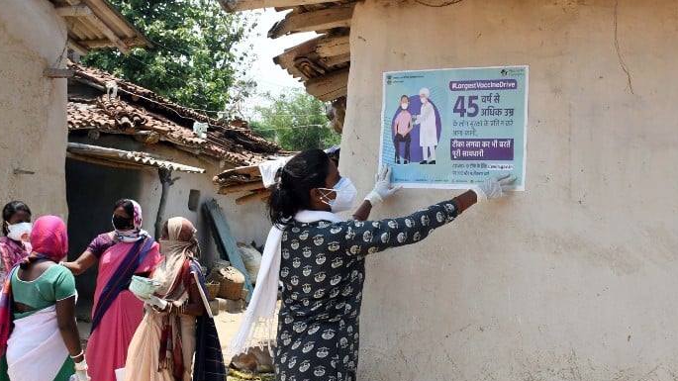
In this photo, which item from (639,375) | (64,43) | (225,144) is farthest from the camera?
(225,144)

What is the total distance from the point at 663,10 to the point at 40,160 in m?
7.36

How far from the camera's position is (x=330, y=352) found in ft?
9.83

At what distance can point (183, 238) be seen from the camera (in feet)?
16.6

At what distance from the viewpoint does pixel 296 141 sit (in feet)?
108

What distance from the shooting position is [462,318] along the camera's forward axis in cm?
332

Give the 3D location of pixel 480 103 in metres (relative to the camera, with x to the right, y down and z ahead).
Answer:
(0.63, -0.39, 3.36)

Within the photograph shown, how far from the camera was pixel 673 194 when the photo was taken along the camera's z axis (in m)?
3.01

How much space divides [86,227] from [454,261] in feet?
32.6

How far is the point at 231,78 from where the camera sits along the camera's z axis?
21.8 metres

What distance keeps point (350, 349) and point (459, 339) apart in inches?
20.8

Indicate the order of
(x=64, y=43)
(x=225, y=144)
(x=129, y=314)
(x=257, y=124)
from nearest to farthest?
(x=129, y=314) < (x=64, y=43) < (x=225, y=144) < (x=257, y=124)

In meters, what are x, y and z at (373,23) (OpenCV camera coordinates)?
(0.17, -0.80, 3.66)

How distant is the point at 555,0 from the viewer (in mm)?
3266

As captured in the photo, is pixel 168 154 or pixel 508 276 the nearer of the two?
pixel 508 276

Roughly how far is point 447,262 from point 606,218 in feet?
2.34

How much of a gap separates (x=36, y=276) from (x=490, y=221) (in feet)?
7.90

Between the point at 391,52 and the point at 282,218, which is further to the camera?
the point at 391,52

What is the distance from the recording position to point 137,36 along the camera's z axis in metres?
9.63

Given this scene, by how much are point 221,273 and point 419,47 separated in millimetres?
9795

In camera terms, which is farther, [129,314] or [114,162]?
[114,162]

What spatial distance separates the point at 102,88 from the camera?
1379 cm

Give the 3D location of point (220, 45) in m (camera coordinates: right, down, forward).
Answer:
(-3.52, -4.33, 22.87)
